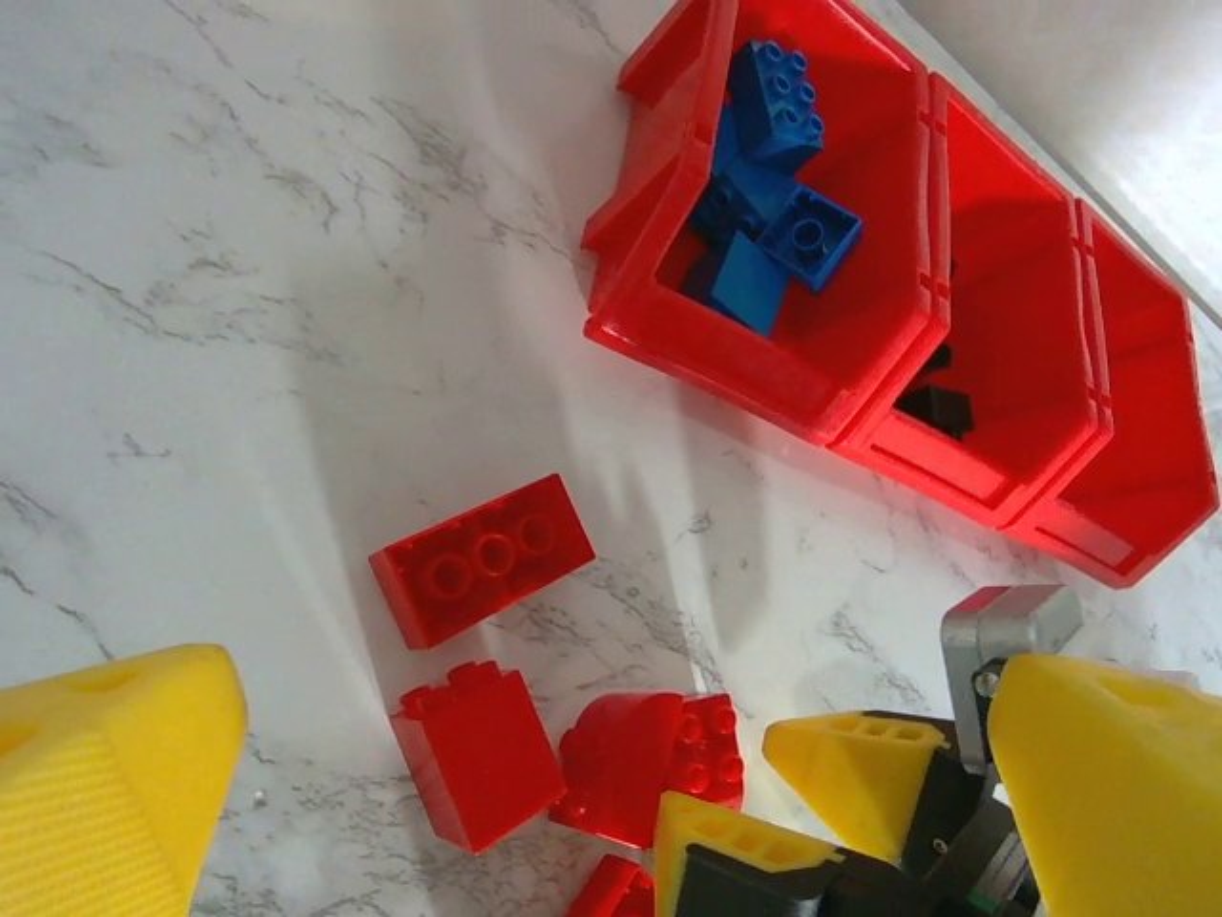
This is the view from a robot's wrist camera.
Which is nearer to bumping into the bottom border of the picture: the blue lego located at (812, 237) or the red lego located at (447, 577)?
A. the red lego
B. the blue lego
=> A. the red lego
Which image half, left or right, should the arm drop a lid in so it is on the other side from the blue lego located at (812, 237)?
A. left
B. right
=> A. left
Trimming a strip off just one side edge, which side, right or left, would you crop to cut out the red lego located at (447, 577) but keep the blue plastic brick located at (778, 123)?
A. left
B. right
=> A. left
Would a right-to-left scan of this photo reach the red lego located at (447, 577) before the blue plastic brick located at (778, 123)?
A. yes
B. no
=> B. no
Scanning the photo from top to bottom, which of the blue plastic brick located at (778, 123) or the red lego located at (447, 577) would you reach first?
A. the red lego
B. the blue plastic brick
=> B. the blue plastic brick
